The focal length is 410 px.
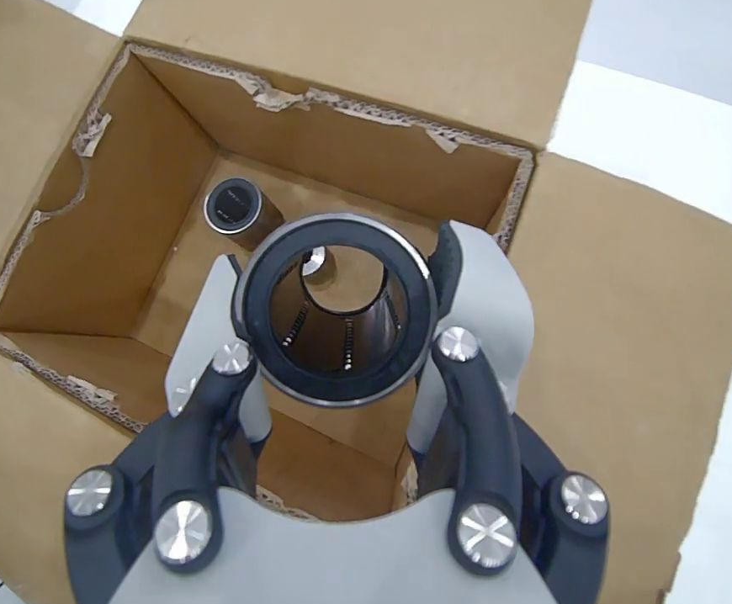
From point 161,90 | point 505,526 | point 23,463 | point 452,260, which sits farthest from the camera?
point 161,90

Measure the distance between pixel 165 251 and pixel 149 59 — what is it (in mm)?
187

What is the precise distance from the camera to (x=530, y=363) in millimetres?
205

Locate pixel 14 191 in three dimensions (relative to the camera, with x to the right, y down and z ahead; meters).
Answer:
(-0.240, -0.074, 0.248)

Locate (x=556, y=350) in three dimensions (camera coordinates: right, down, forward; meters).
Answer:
(0.094, 0.024, 0.204)

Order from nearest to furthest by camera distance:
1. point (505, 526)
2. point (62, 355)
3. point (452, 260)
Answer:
point (505, 526), point (452, 260), point (62, 355)

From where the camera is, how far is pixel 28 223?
0.255 meters

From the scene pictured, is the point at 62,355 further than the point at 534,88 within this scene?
Yes

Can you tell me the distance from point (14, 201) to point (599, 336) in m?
0.368

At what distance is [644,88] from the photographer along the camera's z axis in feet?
1.219

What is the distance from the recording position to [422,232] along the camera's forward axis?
1.220 ft

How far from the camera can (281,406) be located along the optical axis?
14.53 inches

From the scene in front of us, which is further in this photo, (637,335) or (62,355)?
(62,355)

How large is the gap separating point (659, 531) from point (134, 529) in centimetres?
22.4

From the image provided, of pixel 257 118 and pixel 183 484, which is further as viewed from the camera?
pixel 257 118

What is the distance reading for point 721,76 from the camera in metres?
0.983

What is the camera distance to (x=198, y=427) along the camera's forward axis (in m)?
0.076

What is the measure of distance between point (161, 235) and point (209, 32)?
0.202m

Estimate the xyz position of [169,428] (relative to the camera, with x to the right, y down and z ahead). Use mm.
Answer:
(-38, 24, 77)

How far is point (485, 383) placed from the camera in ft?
0.266

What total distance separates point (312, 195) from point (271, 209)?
0.190 feet

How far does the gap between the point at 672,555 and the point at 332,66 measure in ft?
1.031

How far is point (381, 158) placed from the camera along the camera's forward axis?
288mm
